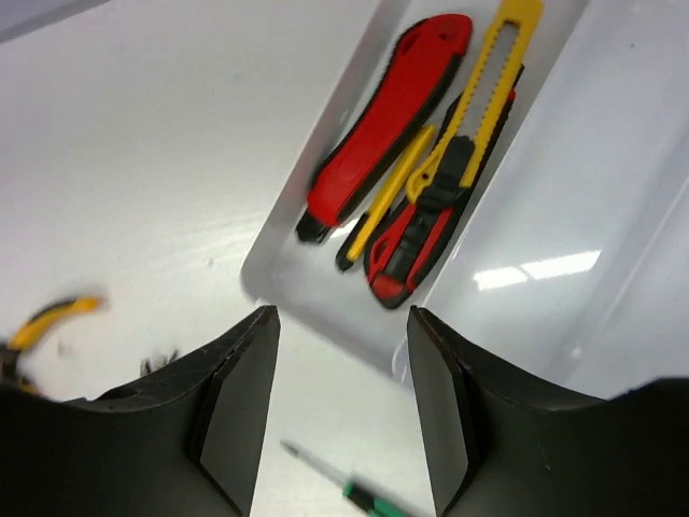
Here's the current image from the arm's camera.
Which way the red knife @ (x=388, y=124) moves to reach the tray @ (x=603, y=162), left or right in the image: right.
In image terms, to be aligned with the gripper, the red-and-black knife @ (x=415, y=241) must travel to the left.
To place the yellow knife @ (x=479, y=102) at the tray @ (x=603, y=162), the robot would have to move it horizontally to the right in the image.
The vertical direction in the picture that takes the red-and-black knife @ (x=415, y=241) to the red knife @ (x=388, y=124) is up.
